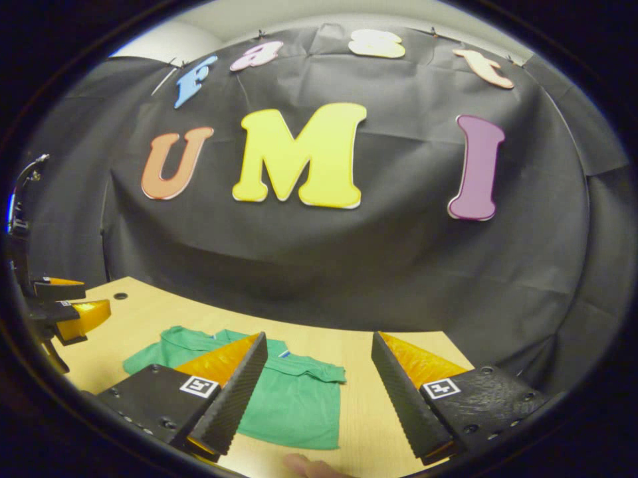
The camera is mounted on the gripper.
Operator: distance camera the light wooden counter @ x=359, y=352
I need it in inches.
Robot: 16.5
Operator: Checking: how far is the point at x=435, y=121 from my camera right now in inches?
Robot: 15.5
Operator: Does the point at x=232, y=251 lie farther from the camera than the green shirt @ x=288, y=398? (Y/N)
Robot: Y
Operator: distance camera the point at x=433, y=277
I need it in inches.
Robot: 18.2
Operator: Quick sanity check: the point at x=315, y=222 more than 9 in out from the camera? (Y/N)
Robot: Y
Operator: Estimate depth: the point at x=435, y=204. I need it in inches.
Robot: 16.8
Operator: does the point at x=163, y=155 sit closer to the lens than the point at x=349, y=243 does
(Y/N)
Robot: N
